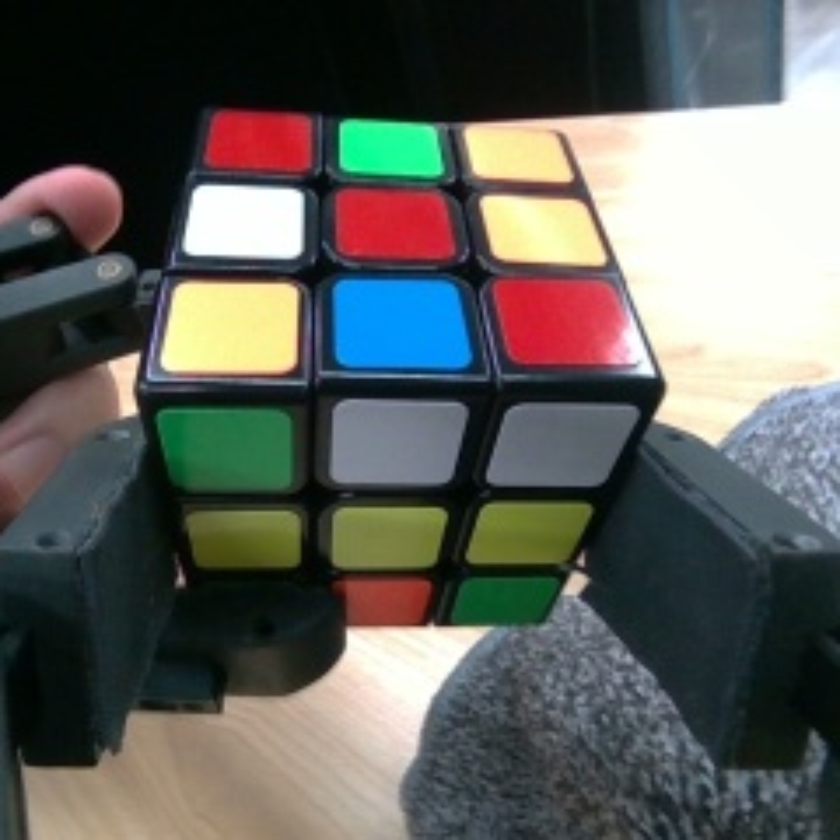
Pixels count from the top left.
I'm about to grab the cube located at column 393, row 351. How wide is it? Looks like 0.053 meters.
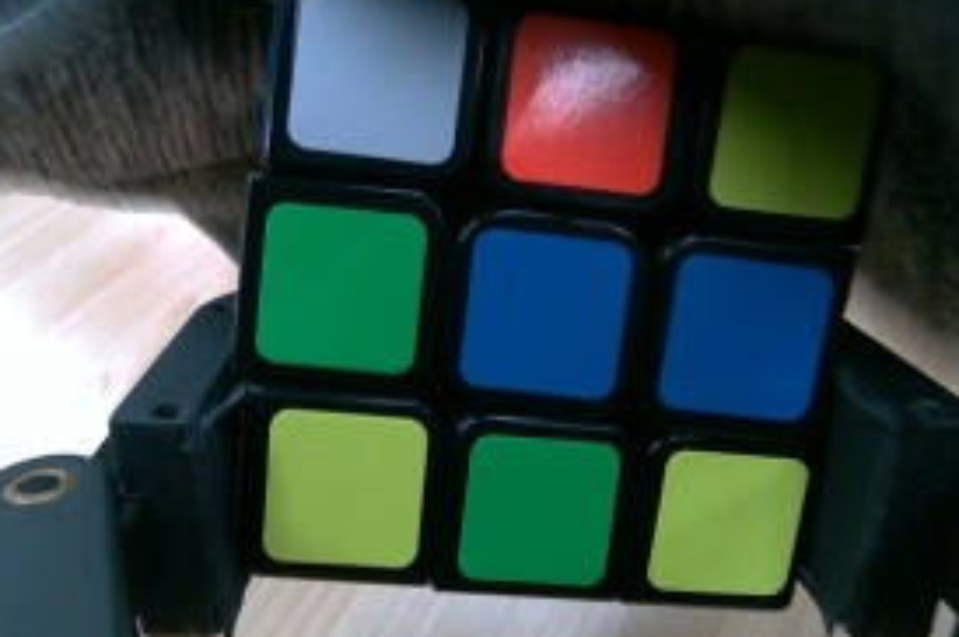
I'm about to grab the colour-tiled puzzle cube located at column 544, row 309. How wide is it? Looks like 0.060 meters.
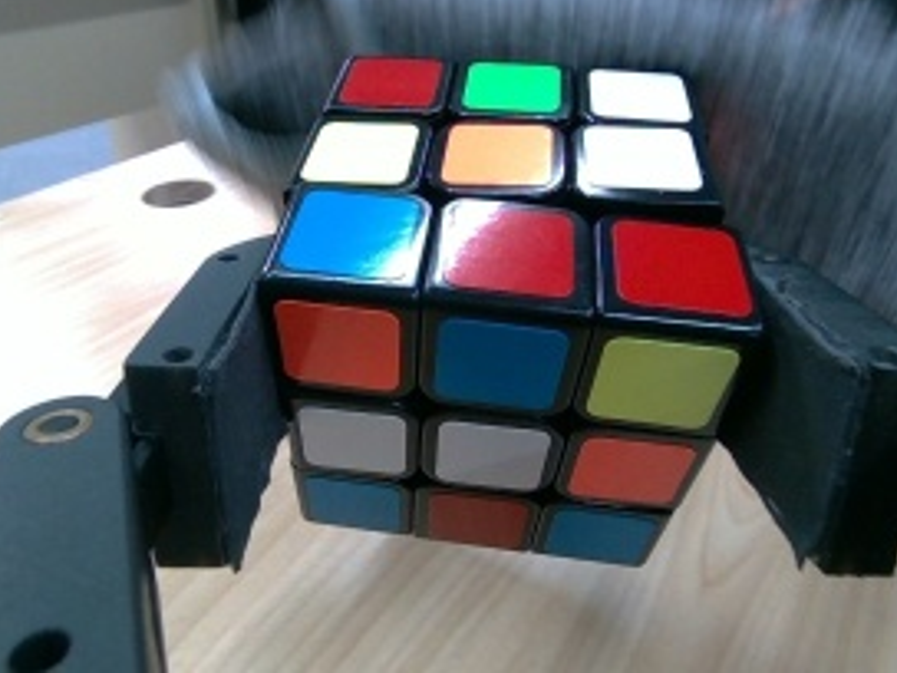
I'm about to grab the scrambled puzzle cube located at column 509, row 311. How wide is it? Looks like 0.059 meters.
